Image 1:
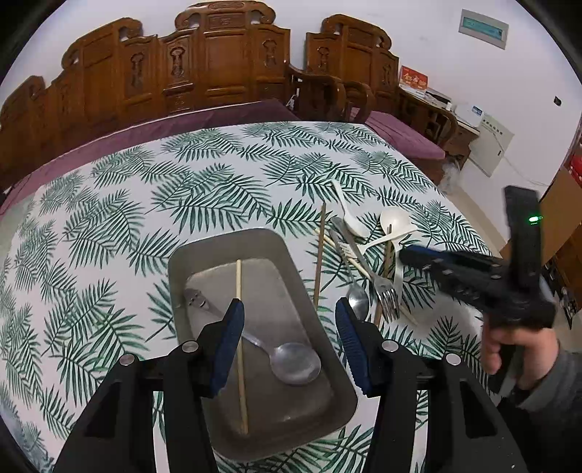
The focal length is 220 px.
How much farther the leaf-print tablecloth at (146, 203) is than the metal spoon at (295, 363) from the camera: 12.8 centimeters.
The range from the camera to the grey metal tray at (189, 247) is 21.6 centimeters.
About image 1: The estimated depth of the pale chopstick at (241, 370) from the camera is 19.2 centimeters.
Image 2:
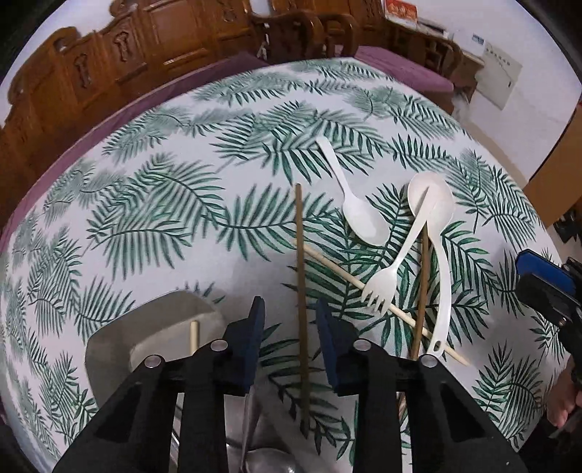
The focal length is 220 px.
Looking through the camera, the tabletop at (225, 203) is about 20.7 centimeters away.
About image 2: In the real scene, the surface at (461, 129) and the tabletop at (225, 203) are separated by 41.3 centimeters, point to point.
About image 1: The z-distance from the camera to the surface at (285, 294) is 25.2 centimeters.
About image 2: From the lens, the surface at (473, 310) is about 15.1 centimeters away.
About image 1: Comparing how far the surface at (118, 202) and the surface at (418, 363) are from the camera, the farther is the surface at (118, 202).
